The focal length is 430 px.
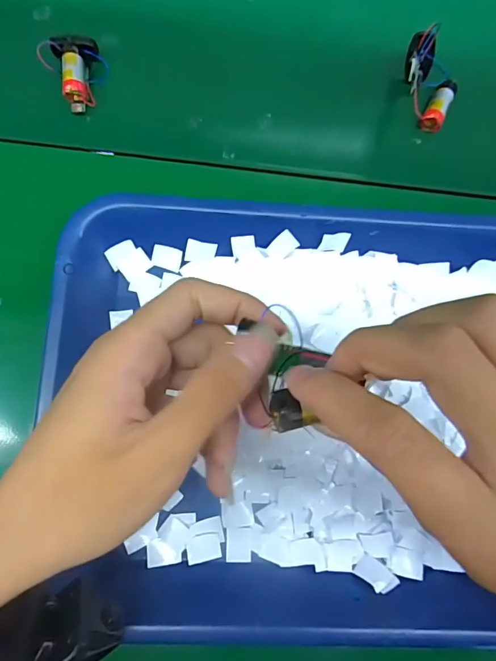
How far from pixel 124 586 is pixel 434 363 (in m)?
0.224

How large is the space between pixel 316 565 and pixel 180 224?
0.228 m

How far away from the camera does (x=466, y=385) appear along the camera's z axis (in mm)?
116

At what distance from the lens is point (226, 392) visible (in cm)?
15.4

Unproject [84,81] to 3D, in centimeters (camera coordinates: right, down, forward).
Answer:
(-12.0, -18.3, 31.3)

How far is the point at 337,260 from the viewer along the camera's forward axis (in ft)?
0.951

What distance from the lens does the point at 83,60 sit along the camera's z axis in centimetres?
31.3

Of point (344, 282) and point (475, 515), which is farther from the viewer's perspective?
point (344, 282)

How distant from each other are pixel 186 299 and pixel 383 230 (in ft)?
0.535

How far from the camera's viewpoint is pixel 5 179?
46.3 cm

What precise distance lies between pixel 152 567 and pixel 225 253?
0.659 ft

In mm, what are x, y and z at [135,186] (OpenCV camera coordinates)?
(-153, -197, 580)

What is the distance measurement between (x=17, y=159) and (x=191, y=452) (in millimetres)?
457

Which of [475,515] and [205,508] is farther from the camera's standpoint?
[205,508]

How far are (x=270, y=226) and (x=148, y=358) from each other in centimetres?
14.8

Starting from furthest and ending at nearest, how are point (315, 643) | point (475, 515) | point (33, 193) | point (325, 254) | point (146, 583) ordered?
point (33, 193) > point (325, 254) > point (146, 583) > point (315, 643) > point (475, 515)

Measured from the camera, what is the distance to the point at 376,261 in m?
0.290

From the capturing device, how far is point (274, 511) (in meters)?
0.265

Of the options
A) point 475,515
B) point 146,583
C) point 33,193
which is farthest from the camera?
point 33,193

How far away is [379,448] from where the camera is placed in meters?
0.121

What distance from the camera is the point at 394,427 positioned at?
121 mm

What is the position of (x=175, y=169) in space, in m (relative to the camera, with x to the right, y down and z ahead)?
(-0.103, -0.228, 0.604)
